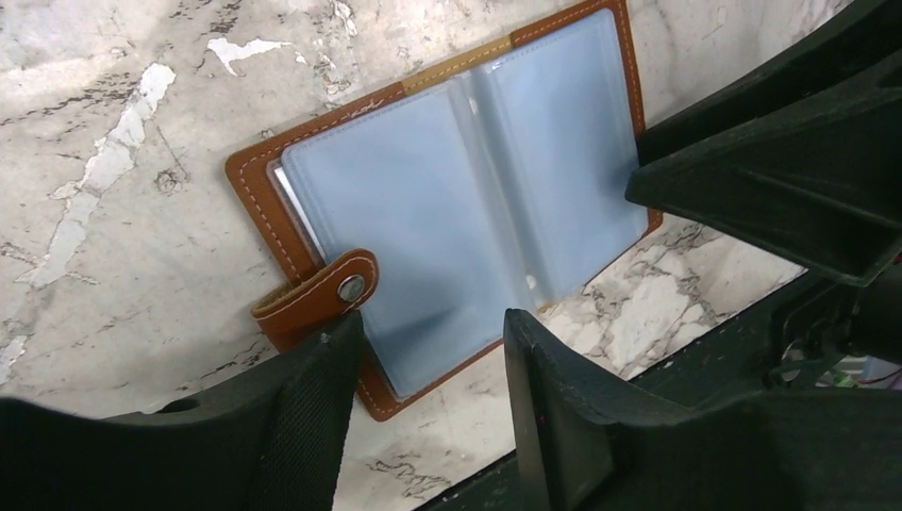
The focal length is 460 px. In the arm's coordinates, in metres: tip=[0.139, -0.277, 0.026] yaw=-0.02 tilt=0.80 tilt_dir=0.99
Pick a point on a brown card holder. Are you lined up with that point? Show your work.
Brown card holder: pixel (327, 290)
Going straight down, the gripper lands at: (416, 307)
Error right in the image ~ -0.032 m
Error up in the image ~ 0.012 m
Image right, in the arm's axes = (cos(yaw), sin(yaw)) = (cos(-0.02), sin(-0.02)) = (1.000, -0.020)
Image up, in the arm's axes = (-sin(yaw), cos(yaw)) = (0.020, 1.000)
Move = error right * image right + error up * image up = -0.032 * (1.000, -0.020) + 0.012 * (0.020, 1.000) = (-0.032, 0.013) m
Goal = tip + move = (0.139, -0.277) + (-0.032, 0.013) = (0.107, -0.264) m
Length of the move = sqrt((-0.032)**2 + 0.013**2) = 0.035 m
Lined up (within 0.02 m)? 0.035 >= 0.02, so no
